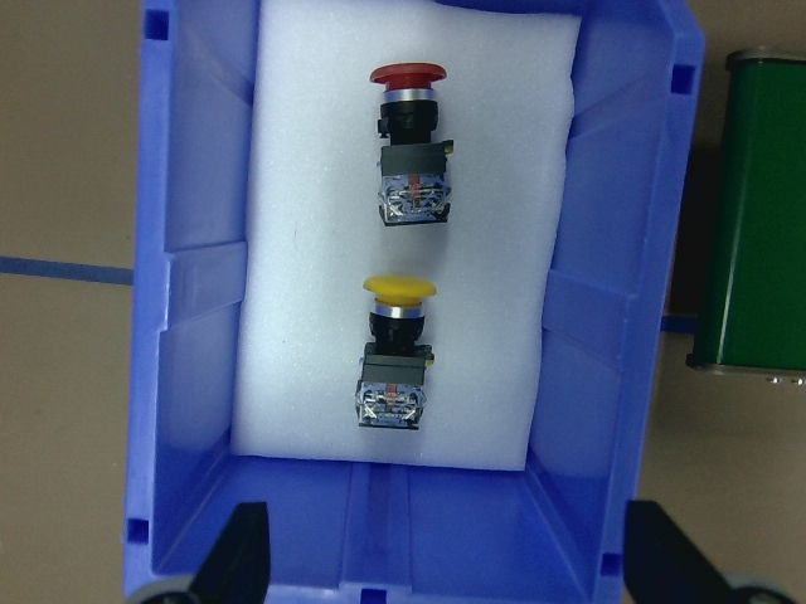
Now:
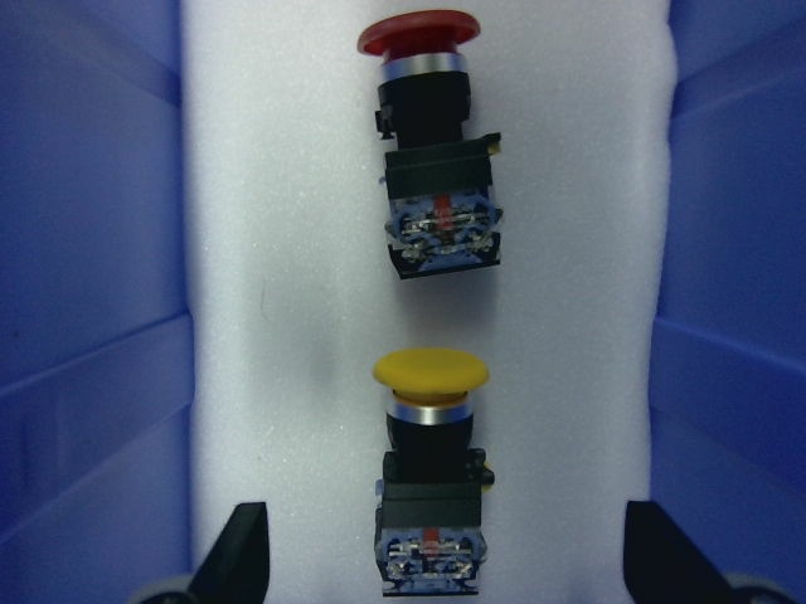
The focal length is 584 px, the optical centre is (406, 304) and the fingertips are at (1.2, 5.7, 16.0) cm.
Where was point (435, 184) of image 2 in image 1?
[411, 168]
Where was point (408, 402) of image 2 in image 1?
[384, 303]
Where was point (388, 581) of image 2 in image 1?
[363, 418]
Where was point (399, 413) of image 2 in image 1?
[378, 310]
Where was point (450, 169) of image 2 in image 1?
[420, 160]
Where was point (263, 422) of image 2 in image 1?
[288, 317]
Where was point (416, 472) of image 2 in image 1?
[385, 349]
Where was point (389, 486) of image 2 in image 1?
[368, 356]
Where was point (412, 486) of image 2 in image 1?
[382, 357]
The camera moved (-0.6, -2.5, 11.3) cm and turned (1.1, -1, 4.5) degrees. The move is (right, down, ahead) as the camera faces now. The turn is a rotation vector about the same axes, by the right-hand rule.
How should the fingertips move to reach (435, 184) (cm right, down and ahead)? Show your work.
Same point in image 1: (411, 168)
Lens distortion: small, but the parallax is too slight for a reliable depth
Depth by eye ≈ 17.7 cm
Right of the camera = (x − centre x) × depth ÷ focal length = (435 − 406) × 17.7 ÷ 584 = 0.9 cm
Down from the camera = (y − centre y) × depth ÷ focal length = (184 − 304) × 17.7 ÷ 584 = -3.6 cm
Offset = (right, down, depth) − fingertips = (0.9, -3.6, 17.7) − (1.2, 5.7, 16.0) = (-0.3, -9.3, 1.7) cm
Is that point where the fingertips would close? no
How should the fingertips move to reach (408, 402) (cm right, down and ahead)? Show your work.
Same point in image 1: (384, 303)
Lens distortion: small
Corrected for the turn = (384, 303) rotated by (-1.1, 1, -4.5) degrees = (395, 316)
Shift in y = 316 − 402 = -86 px
Pixels from centre = 316 − 304 = 12 px
Depth = (focal length × move down − pixels from centre × move ahead) ÷ shift = (584 × (-2.5) − 12 × 11.3) ÷ (-86) = (-1460 − 135.6) ÷ (-86) = -1595.6 ÷ (-86) = 18.6 cm
Right of the camera = (x − centre x) × depth ÷ focal length = (408 − 406) × 18.6 ÷ 584 = 0.1 cm
Down from the camera = (y − centre y) × depth ÷ focal length = (402 − 304) × 18.6 ÷ 584 = 3.1 cm
Offset = (right, down, depth) − fingertips = (0.1, 3.1, 18.6) − (1.2, 5.7, 16.0) = (-1.1, -2.6, 2.6) cm
Is that point where the fingertips would close? no
